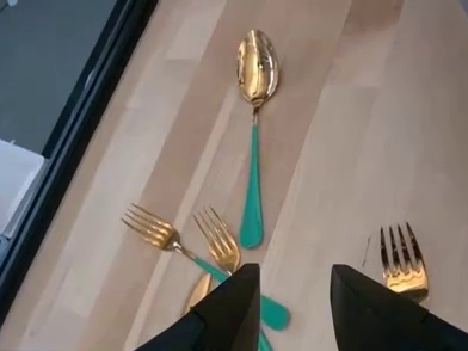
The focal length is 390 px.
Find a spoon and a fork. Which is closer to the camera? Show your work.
Spoon: pixel (256, 57), depth ≈ 35.0 cm
Fork: pixel (405, 273), depth ≈ 25.2 cm
Depths: 25.2 < 35.0
Closer: fork
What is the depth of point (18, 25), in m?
2.218
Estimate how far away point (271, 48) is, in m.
0.352
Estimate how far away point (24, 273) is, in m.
0.388
